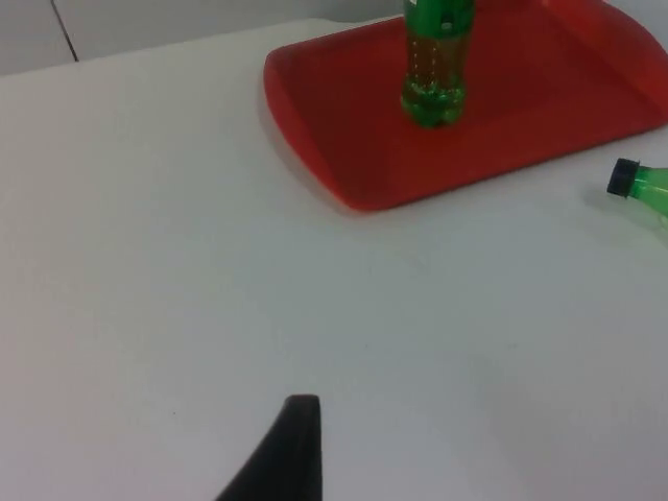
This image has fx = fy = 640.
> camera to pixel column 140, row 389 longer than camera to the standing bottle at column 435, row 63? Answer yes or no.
no
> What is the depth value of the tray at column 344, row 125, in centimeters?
It's about 61.1 cm away.
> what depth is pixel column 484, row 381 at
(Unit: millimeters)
439 mm from the camera.
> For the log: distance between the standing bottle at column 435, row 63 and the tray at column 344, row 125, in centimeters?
Roughly 10.5 cm in a straight line.
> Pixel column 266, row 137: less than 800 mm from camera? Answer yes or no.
yes
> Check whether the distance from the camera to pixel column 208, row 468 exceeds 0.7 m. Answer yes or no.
no
